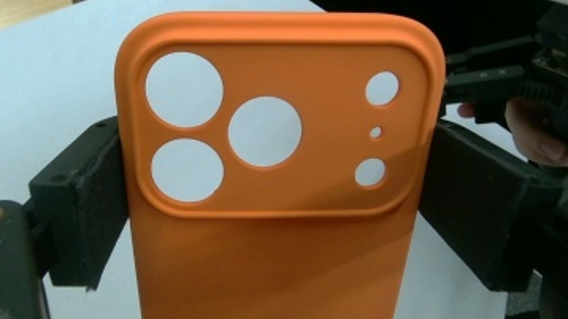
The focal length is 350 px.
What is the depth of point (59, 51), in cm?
32.7
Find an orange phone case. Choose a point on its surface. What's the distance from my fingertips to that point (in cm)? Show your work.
Where the fingertips would meet: at (265, 134), depth ≈ 11.2 cm
Orange phone case: at (284, 248), depth ≈ 8.2 cm
Ahead = object depth − fingertip depth = 8.2 − 11.2 = -3.0 cm
Right of the fingertips ≈ 0.2 cm
Down from the fingertips ≈ 2.7 cm
Straight-line distance = √(ahead² + right² + down²) = √((-3.0)² + 0.2² + 2.7²) = 4.0 cm
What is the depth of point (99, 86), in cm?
31.5
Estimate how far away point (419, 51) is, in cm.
6.9
